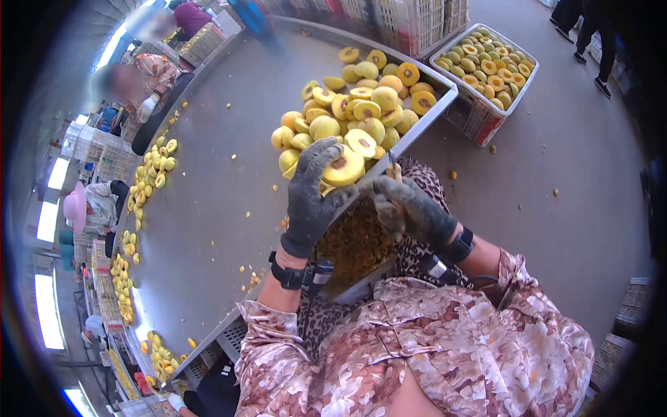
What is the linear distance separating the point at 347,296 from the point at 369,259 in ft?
0.575

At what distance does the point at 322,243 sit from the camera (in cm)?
77.1

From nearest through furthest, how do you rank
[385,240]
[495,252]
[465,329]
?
1. [465,329]
2. [495,252]
3. [385,240]

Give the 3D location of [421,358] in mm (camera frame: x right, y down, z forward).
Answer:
(74, 132, 147)

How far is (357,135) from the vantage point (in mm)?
396

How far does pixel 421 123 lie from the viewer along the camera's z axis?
419mm

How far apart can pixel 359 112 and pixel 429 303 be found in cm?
38.9

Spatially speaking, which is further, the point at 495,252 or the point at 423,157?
the point at 423,157

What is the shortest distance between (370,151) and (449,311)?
0.309 metres

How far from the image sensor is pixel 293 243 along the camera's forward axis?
0.991ft

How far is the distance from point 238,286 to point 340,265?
35.3 centimetres

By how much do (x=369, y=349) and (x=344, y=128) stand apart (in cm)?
46.6

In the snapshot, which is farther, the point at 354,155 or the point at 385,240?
the point at 385,240

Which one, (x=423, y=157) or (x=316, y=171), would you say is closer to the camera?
(x=316, y=171)

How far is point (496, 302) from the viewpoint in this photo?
262 mm

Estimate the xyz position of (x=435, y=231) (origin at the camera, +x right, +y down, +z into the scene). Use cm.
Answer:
(14.5, 3.1, 29.7)

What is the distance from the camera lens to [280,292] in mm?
309

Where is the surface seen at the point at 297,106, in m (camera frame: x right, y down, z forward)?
(-0.134, -0.333, 0.619)

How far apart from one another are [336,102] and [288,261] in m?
0.372

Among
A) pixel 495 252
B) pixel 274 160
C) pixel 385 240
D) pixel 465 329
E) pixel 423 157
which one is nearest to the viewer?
pixel 465 329

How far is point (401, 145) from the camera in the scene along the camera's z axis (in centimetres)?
41.7

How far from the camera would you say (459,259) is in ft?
0.961

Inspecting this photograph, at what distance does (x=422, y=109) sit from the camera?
45.6 cm
